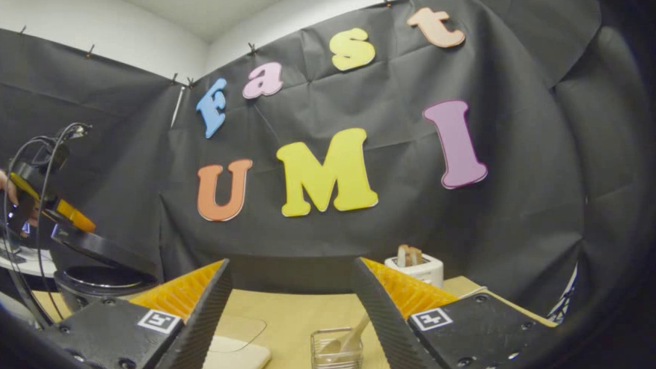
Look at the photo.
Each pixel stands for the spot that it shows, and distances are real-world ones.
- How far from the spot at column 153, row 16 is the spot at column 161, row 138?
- 2062 mm
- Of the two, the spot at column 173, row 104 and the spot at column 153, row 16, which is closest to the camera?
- the spot at column 173, row 104
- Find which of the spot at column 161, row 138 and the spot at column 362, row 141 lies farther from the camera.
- the spot at column 161, row 138
